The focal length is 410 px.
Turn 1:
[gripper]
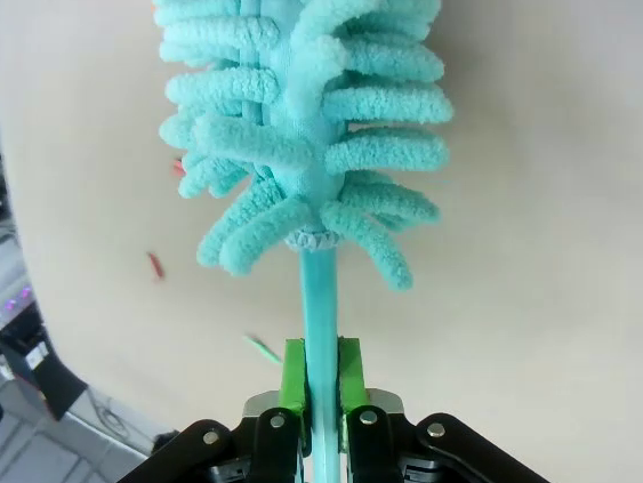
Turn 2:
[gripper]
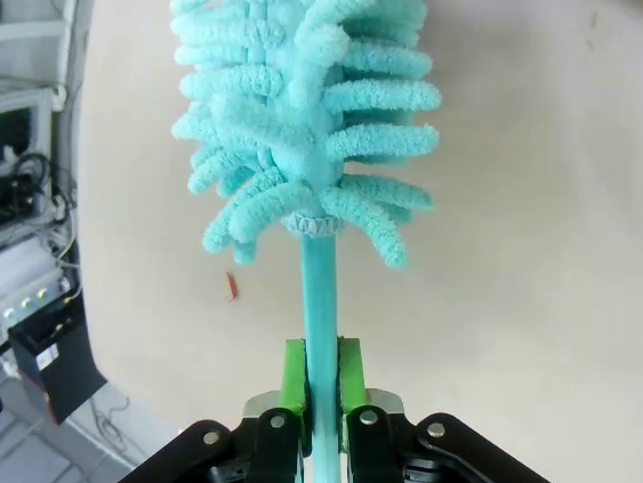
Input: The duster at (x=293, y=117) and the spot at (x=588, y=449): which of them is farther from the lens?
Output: the spot at (x=588, y=449)
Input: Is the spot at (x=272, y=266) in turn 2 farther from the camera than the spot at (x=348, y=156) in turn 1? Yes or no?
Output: yes
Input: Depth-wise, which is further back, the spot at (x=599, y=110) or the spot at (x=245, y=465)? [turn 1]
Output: the spot at (x=599, y=110)
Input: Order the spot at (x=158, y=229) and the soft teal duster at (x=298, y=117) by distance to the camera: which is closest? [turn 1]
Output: the soft teal duster at (x=298, y=117)
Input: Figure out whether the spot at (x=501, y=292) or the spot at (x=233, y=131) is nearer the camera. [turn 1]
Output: the spot at (x=233, y=131)
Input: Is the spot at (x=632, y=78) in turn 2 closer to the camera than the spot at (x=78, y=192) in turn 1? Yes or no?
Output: yes
